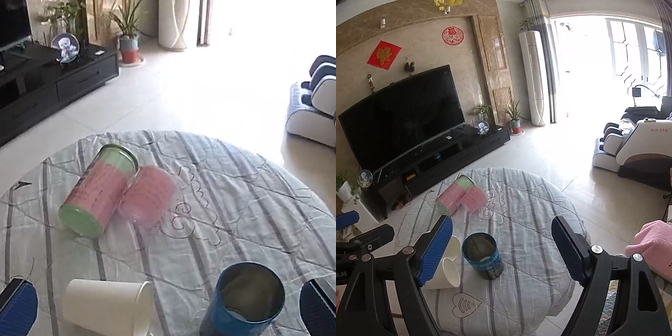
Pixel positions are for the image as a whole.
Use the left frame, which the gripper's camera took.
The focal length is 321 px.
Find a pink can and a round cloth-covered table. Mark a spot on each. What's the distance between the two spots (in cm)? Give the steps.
Pink can: at (147, 194), depth ~ 43.4 cm
Round cloth-covered table: at (225, 179), depth ~ 53.1 cm
Gap in the image plane ~ 12.7 cm
Depth gap = 53.1 - 43.4 = 9.7 cm
Total distance = sqrt(gap in the image plane**2 + depth gap**2) = sqrt(12.7**2 + 9.7**2) = 16.0 cm
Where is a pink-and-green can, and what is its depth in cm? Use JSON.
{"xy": [98, 189], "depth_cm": 42.7}
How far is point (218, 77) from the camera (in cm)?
235.7
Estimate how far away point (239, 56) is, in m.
2.707
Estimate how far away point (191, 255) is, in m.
0.429
